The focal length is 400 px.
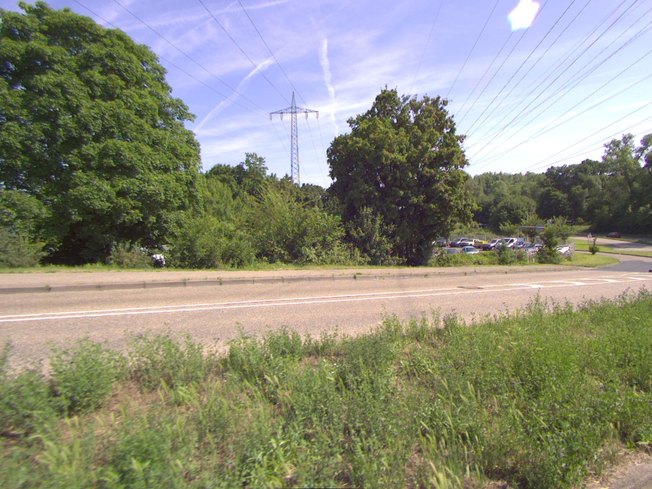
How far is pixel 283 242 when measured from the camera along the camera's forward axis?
19.3m

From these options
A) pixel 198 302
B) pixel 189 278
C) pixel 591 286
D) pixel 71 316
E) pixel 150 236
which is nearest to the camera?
pixel 71 316

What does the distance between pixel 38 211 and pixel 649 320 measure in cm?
1592

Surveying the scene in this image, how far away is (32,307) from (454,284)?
10045mm

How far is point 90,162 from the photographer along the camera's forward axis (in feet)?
45.9

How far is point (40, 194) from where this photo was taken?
13.9m

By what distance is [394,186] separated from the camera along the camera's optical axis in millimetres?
21611

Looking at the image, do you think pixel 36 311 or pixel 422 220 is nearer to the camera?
pixel 36 311

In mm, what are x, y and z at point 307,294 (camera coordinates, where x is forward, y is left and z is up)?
(8634, 383, -1025)

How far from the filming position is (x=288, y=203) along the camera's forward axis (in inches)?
809

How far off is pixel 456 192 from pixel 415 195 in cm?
219

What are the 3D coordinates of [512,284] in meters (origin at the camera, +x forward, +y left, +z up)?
(12.06, -5.62, -1.16)

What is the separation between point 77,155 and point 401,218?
15.0 metres

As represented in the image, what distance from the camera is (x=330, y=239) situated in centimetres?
2140

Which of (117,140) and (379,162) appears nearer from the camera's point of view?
(117,140)

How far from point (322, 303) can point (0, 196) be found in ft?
41.0

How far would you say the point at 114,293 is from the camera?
8176mm

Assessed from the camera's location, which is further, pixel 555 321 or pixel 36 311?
pixel 36 311

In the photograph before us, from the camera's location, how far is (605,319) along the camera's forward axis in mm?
4689

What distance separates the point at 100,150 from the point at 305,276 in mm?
8367

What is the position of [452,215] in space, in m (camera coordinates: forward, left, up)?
(23.86, -7.56, 1.64)

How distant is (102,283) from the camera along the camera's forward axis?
9.70 m

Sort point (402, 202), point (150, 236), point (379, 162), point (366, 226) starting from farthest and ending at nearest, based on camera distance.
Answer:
point (402, 202) > point (379, 162) > point (366, 226) > point (150, 236)
